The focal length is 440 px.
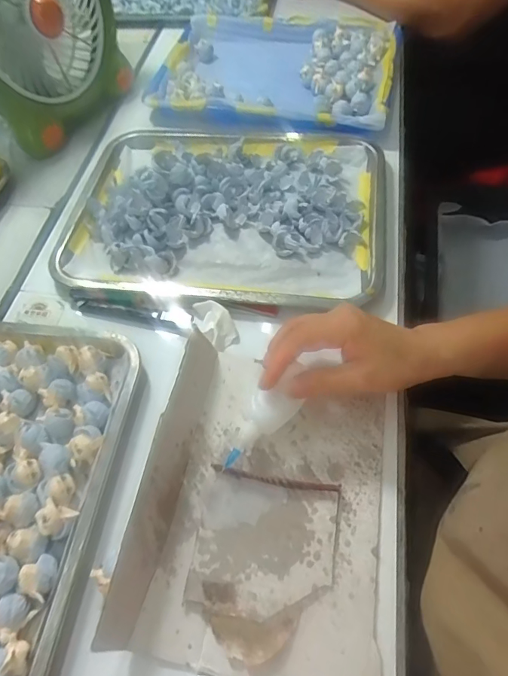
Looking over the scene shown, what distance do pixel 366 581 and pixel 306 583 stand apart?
4.3cm

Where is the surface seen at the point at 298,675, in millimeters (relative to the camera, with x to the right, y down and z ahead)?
(29, 218, 282)

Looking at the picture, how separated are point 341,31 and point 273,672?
0.790m

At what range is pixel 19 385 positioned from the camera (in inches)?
15.50

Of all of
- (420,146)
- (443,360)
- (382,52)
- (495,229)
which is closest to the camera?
(443,360)

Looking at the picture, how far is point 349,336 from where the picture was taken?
0.321 meters

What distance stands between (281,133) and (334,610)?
21.13 inches

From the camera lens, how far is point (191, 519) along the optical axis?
0.336 m

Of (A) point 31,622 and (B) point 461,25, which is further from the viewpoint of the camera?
(B) point 461,25

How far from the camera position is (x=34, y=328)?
16.88 inches

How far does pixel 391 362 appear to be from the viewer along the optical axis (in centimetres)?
32.5

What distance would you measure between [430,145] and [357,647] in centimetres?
128.8

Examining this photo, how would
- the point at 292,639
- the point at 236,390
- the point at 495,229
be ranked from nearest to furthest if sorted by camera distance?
the point at 292,639 < the point at 236,390 < the point at 495,229

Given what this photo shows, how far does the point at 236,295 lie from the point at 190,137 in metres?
0.271

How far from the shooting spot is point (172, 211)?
19.31 inches

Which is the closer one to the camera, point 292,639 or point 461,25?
point 292,639

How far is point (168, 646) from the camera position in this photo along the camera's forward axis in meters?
0.295

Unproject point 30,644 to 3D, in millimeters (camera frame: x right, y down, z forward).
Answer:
(-153, 210, 301)

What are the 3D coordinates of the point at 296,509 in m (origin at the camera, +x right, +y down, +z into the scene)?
(0.033, 0.131, 0.334)

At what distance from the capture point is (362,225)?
1.555ft

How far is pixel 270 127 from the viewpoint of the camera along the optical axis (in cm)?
58.3

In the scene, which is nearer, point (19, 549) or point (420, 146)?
point (19, 549)

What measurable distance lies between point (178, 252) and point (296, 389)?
23.1 cm
